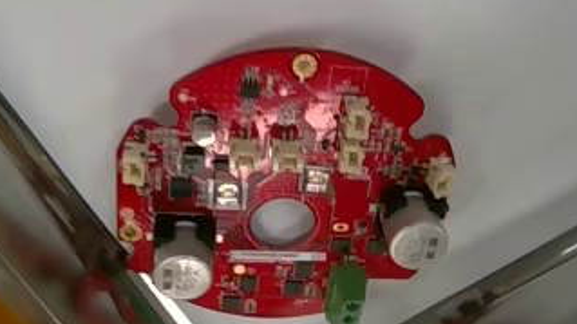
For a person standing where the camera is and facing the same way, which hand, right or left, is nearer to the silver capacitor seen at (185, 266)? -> left
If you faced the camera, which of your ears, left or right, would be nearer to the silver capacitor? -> right
